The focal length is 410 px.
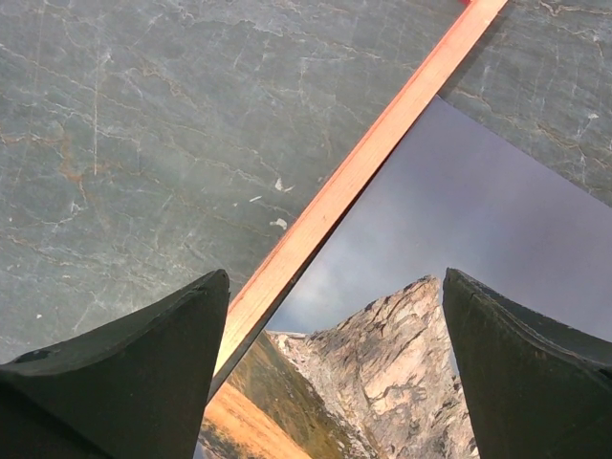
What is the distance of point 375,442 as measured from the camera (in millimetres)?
230

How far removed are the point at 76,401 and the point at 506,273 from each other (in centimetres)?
23.3

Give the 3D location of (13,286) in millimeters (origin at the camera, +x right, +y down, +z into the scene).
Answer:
(-176, 35, 263)

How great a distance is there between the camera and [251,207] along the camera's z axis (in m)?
0.266

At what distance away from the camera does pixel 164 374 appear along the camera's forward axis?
99 millimetres

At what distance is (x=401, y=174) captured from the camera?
25.3cm

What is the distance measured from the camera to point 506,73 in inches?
10.85

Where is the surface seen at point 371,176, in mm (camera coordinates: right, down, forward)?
(41, -33, 255)

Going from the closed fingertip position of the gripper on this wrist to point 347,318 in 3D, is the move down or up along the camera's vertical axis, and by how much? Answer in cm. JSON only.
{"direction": "down", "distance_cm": 3.5}

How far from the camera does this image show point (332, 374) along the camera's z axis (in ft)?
0.785

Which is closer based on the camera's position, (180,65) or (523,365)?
(523,365)

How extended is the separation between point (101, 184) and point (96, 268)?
5.3 centimetres

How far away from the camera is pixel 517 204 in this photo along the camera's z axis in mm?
243

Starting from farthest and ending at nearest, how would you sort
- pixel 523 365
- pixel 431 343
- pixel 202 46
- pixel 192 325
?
1. pixel 202 46
2. pixel 431 343
3. pixel 192 325
4. pixel 523 365

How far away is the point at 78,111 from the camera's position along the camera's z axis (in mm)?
278

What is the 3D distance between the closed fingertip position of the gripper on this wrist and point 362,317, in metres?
0.102

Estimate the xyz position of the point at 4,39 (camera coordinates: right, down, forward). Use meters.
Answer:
(-0.197, -0.125, 0.286)

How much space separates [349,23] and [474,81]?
95mm

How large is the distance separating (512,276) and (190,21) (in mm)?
267

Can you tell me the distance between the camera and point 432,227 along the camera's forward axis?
24.8cm

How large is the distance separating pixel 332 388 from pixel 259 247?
0.314 feet

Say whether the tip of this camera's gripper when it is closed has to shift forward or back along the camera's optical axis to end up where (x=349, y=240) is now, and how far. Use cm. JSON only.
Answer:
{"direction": "forward", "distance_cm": 10.0}

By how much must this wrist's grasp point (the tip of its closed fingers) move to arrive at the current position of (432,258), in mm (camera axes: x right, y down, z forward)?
(66, 0, 95)

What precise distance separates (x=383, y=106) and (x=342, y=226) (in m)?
0.089

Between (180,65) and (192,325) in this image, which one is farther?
(180,65)

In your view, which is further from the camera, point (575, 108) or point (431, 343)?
point (575, 108)

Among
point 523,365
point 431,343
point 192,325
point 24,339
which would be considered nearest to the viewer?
point 523,365
